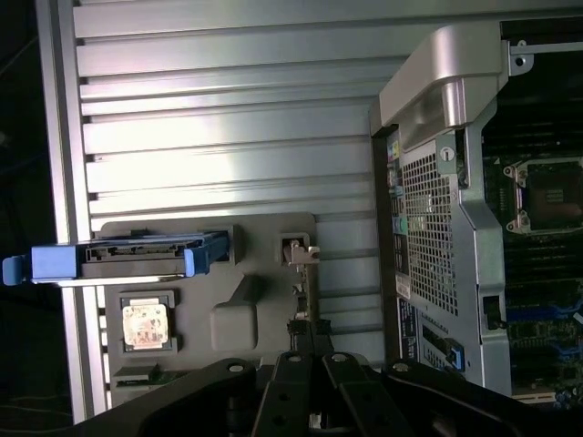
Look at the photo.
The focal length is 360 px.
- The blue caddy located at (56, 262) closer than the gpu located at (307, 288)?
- Yep
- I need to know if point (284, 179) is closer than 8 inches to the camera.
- Nope
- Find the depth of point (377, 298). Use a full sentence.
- The range from the camera to point (377, 298) is 14.8 inches.
